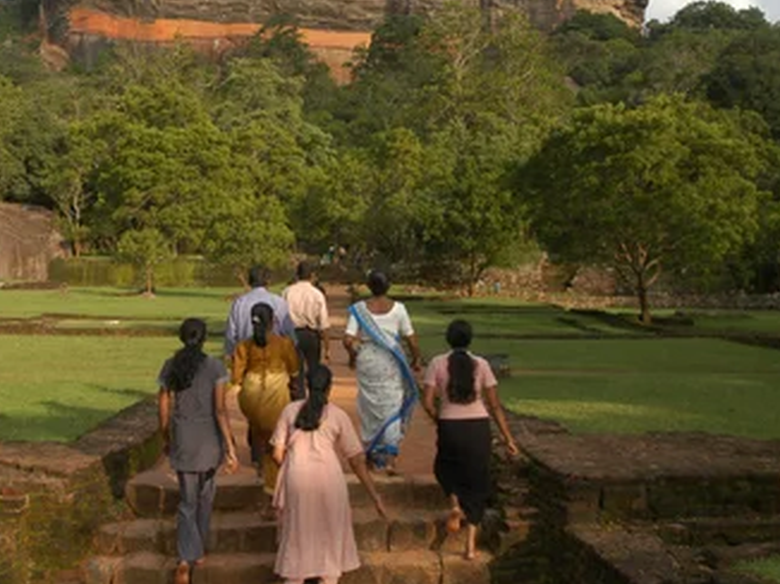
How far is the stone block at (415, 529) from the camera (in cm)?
595.7
